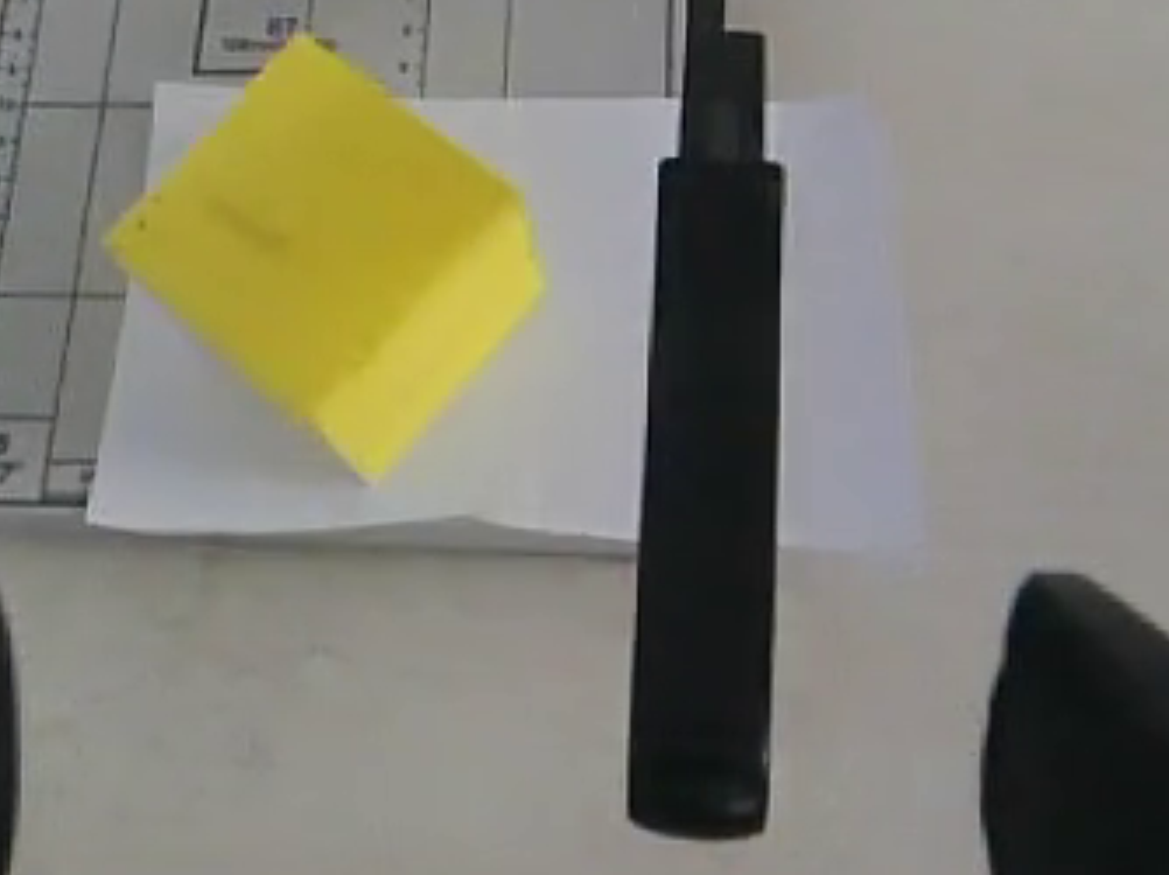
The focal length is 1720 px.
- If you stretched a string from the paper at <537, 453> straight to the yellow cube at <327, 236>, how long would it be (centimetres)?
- 7.5 cm
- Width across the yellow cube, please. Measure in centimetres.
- 7.8 cm
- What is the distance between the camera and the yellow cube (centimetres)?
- 34.2 cm
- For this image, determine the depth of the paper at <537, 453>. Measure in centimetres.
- 38.1 cm
